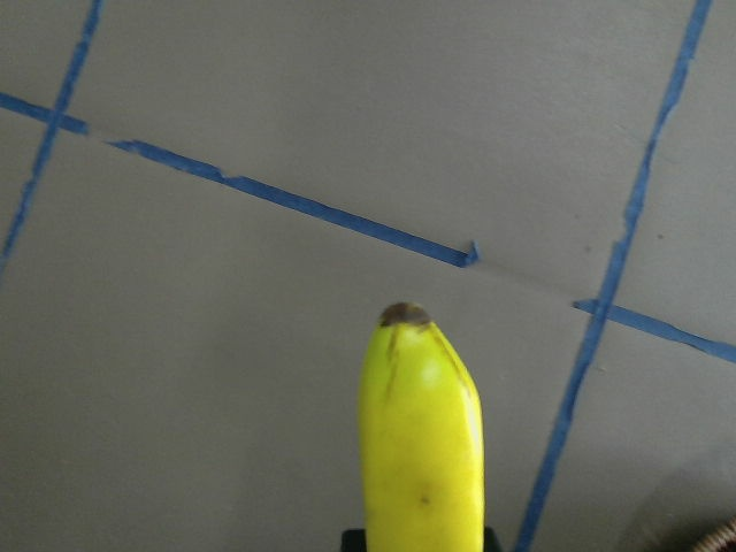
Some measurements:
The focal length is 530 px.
> How far does the surface at column 211, row 124 lie from the point of view of this shot?
A. 36.9 centimetres B. 71.3 centimetres C. 19.2 centimetres
A.
> How far does the surface at column 259, row 148 lie from the point of view of this shot?
A. 77.2 centimetres B. 36.7 centimetres C. 162.7 centimetres
B.
> How far does the surface at column 275, row 314 lie from the point of view of this shot?
A. 69.1 centimetres B. 36.0 centimetres C. 132.7 centimetres D. 18.7 centimetres
B.
